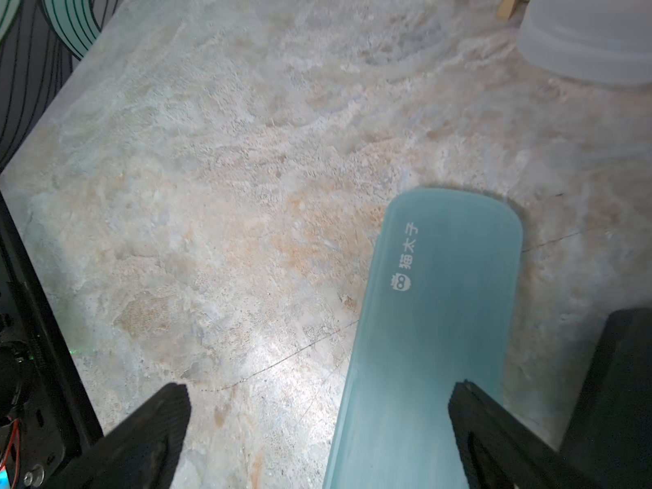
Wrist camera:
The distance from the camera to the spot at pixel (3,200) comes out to 330 mm.
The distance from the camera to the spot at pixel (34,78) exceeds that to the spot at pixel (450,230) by 190 mm.
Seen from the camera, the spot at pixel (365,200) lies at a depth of 186 mm.
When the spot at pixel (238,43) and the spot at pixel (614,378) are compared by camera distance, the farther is the spot at pixel (238,43).
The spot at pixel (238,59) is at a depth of 239 mm.
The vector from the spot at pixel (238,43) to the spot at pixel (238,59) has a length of 16 mm.
